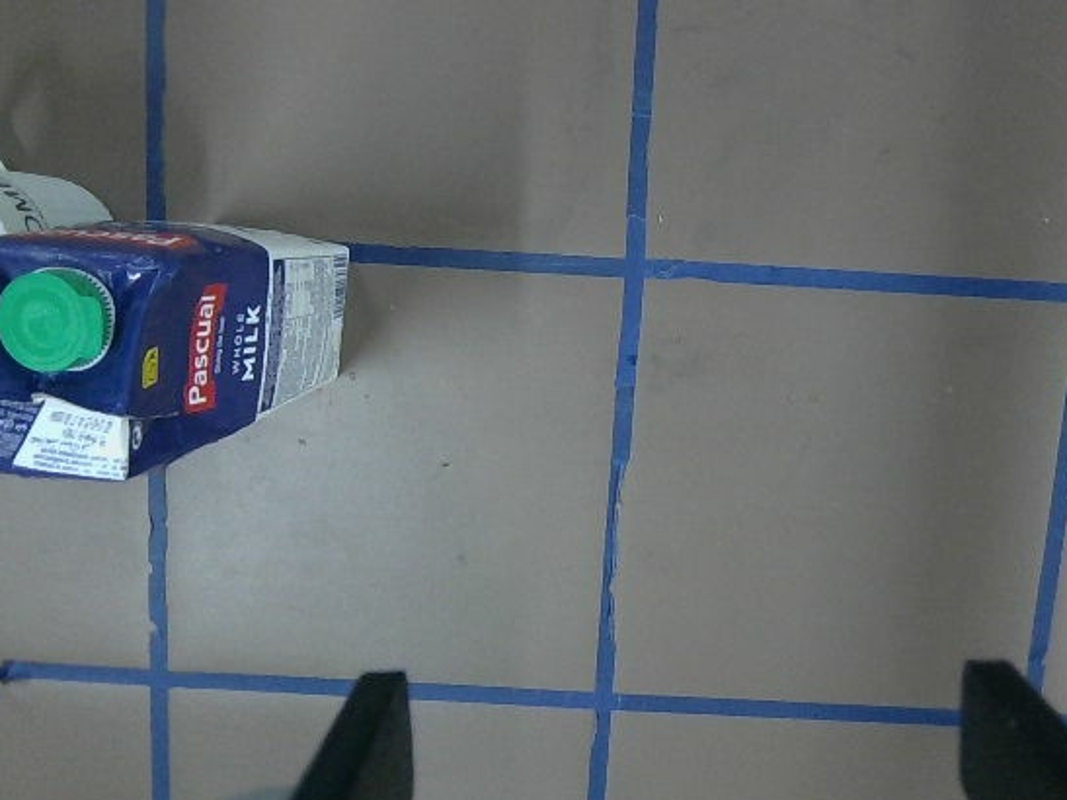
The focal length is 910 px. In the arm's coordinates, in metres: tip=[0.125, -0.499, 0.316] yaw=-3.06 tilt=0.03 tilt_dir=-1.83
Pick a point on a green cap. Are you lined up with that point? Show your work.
Green cap: pixel (55, 311)
Spot straight below the gripper: (630, 419)
Error right in the picture ≈ -0.177 m
Error up in the picture ≈ 0.067 m
Picture right, in the arm's axes = (cos(yaw), sin(yaw)) = (cos(-3.06), sin(-3.06)) = (-0.997, -0.082)
Picture up, in the arm's axes = (-sin(yaw), cos(yaw)) = (0.082, -0.997)
Move = error right × picture right + error up × picture up = -0.177 × (-0.997, -0.082) + 0.067 × (0.082, -0.997) = (0.182, -0.052) m
Target = tip + move = (0.125, -0.499) + (0.182, -0.052) = (0.307, -0.551) m
Distance to move = √(0.182² + (-0.052)²) = 0.189 m
Lined up (within 0.02 m)? 0.189 ≥ 0.02, so no
